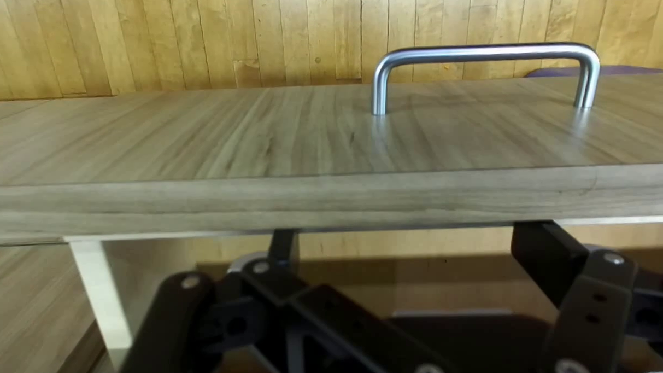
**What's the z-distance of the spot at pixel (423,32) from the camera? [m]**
Roughly 0.823m.

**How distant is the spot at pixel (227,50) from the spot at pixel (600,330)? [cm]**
Roughly 85.2cm.

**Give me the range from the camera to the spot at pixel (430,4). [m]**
Roughly 0.804m.

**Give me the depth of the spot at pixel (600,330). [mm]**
Roughly 83mm.

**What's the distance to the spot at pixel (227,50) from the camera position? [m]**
Roughly 0.828m.

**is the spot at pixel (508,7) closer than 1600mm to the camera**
Yep.

